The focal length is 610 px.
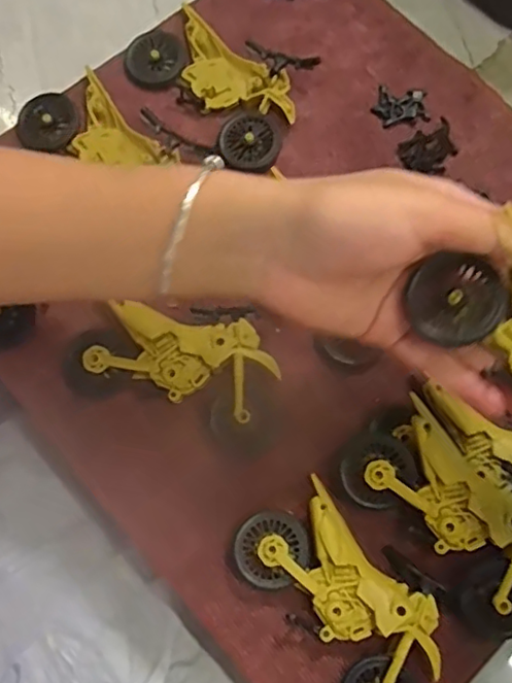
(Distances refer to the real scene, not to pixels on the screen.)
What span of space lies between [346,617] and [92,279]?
0.19m

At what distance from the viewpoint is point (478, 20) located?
0.41m

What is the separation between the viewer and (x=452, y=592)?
293mm

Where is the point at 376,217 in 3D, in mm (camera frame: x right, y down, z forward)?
(41, -42, 206)

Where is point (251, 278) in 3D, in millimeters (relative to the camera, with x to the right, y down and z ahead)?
(-2, -24, 230)

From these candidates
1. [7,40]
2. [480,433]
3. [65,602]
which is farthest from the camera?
[7,40]

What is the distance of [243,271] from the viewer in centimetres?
22.8

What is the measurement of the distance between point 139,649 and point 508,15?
1.511 ft

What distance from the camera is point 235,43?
1.297ft

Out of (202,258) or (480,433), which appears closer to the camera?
(202,258)

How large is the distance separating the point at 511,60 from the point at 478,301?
0.25 meters

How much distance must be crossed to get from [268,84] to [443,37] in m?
0.13

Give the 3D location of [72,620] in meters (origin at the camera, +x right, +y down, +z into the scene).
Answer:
(-0.104, 0.159, 0.347)

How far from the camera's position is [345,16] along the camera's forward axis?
39.7cm

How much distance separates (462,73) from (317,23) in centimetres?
9.9

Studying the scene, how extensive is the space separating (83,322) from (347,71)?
0.748 ft

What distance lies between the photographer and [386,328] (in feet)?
0.83

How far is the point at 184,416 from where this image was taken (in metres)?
0.33

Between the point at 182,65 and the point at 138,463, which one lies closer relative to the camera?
the point at 138,463

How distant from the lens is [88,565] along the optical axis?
38.3 centimetres

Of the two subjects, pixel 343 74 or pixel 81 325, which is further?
pixel 343 74

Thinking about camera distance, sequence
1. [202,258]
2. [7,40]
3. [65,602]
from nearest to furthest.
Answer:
1. [202,258]
2. [65,602]
3. [7,40]

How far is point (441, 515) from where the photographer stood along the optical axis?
28.9 centimetres
